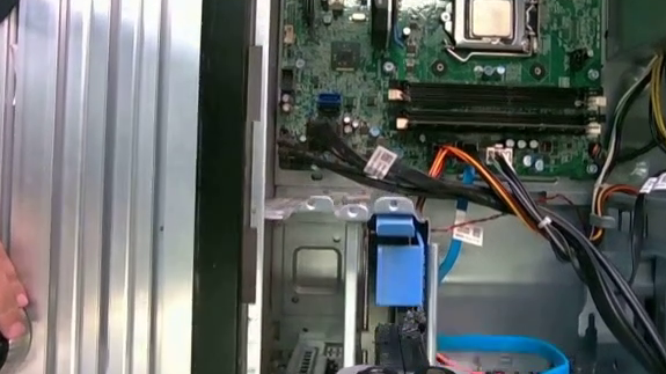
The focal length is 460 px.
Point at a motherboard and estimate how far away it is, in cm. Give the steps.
Pixel: (441, 20)
Endpoints: (283, 30), (602, 30)
Apparent size = 602 - 283 = 319 px
True size ≈ 24.3 cm
Depth = focal length · true size / apparent size = 460 · 24.3 / 319 = 35.0 cm
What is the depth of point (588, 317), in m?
0.304
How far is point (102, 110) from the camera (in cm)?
35.8
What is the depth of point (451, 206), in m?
0.314
